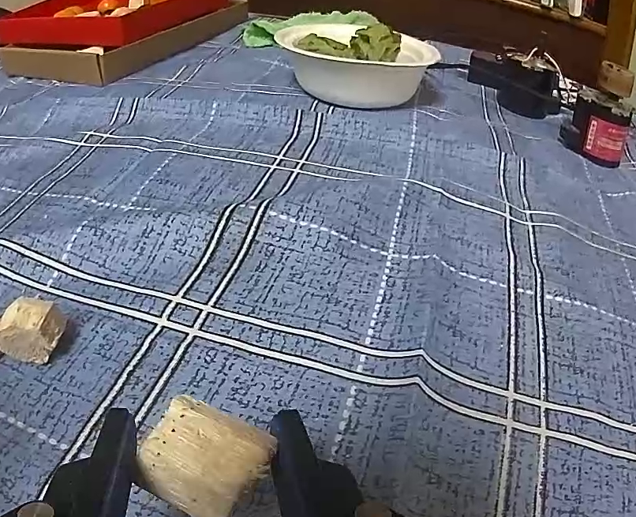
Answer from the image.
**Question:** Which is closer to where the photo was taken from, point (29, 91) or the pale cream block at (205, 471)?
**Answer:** the pale cream block at (205, 471)

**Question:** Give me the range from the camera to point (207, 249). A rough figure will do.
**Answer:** 0.24 meters

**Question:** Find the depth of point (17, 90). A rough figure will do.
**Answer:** 0.46 meters

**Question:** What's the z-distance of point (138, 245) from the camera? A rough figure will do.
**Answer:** 0.24 meters

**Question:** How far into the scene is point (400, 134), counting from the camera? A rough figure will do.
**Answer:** 0.37 meters

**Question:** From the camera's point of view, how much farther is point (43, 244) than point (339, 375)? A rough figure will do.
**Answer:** 0.04 meters

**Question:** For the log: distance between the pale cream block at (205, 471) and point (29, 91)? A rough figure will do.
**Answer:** 0.52 meters

